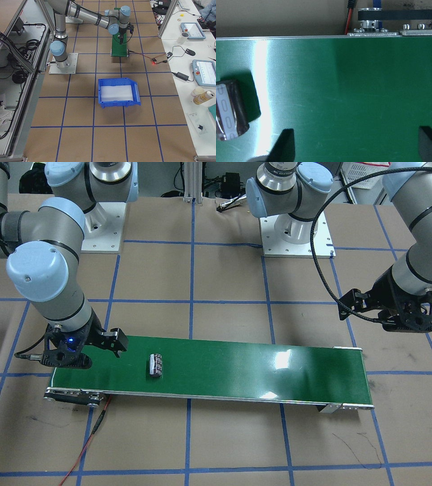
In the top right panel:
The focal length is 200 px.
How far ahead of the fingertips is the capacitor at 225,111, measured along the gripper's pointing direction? 1.6 inches
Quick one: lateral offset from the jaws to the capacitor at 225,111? 4.9 inches left
